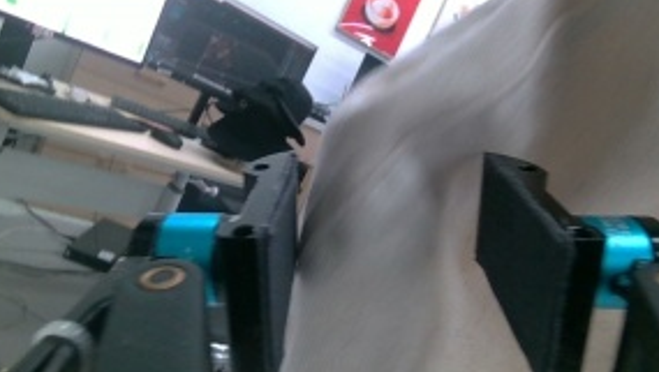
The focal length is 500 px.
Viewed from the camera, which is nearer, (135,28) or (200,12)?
(135,28)

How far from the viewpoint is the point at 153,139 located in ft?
4.623

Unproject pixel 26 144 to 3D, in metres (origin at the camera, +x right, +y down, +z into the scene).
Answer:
(-1.205, -0.166, 2.017)

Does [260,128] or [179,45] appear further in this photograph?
[179,45]

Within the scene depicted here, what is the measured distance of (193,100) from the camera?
2.368 m

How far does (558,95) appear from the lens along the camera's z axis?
14.6 centimetres

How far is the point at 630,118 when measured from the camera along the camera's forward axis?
0.479 feet

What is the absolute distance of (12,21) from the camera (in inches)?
50.90

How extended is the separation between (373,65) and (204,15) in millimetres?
1726

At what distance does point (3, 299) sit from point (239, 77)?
99.8cm

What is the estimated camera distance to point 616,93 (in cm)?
14.5

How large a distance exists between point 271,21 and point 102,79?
2.865ft

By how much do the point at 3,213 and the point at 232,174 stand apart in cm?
119.1

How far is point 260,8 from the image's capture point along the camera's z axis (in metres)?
2.946

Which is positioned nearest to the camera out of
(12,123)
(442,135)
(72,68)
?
(442,135)

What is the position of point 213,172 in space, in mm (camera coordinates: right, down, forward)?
(-318, -39, 1396)

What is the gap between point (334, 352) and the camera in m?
0.129

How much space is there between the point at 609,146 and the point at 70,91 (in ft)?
5.103

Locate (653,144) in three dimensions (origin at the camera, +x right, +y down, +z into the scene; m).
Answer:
(0.096, -0.012, 0.145)

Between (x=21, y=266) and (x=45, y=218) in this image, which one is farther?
(x=45, y=218)

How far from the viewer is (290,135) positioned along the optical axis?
1.525 m

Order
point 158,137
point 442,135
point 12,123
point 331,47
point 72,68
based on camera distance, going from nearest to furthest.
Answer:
point 442,135
point 12,123
point 158,137
point 72,68
point 331,47

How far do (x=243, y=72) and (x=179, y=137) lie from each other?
1.062 feet
